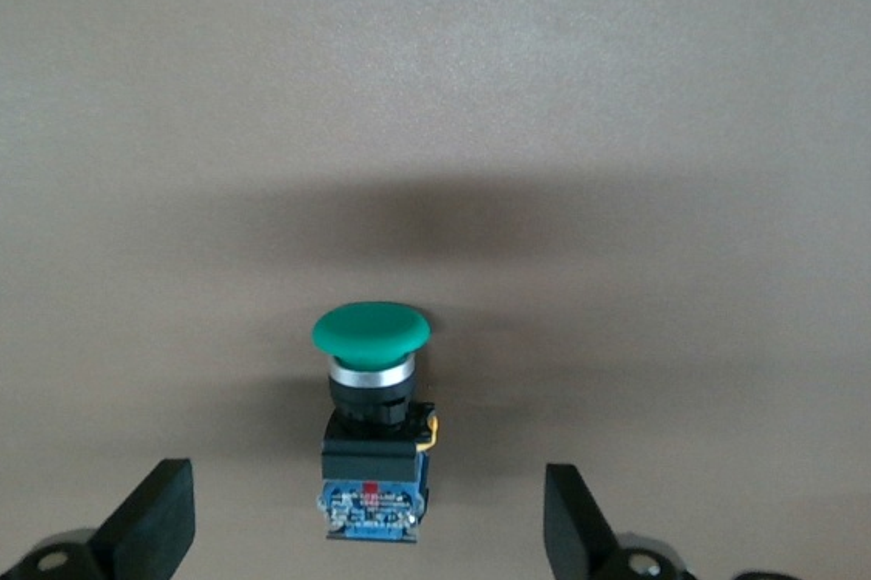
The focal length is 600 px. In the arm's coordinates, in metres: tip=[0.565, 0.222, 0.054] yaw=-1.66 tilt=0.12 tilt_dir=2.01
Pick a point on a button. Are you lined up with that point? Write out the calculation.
Button: at (372, 421)
Where the gripper would land: (390, 426)
Gap right in the picture: about -0.006 m
Gap up in the picture: about 0.000 m
Picture right, in the arm's axes = (cos(yaw), sin(yaw)) = (cos(-1.66), sin(-1.66)) = (-0.089, -0.996)
Picture up, in the arm's axes = (-sin(yaw), cos(yaw)) = (0.996, -0.089)
Move = gap right * picture right + gap up * picture up = -0.006 * (-0.089, -0.996) + 0.000 * (0.996, -0.089) = (0.001, 0.006) m
Target = tip + move = (0.565, 0.222) + (0.001, 0.006) = (0.566, 0.228) m
Distance to move = sqrt(0.001^2 + 0.006^2) = 0.006 m
Lined up (within 0.02 m)? 0.006 < 0.02, so yes
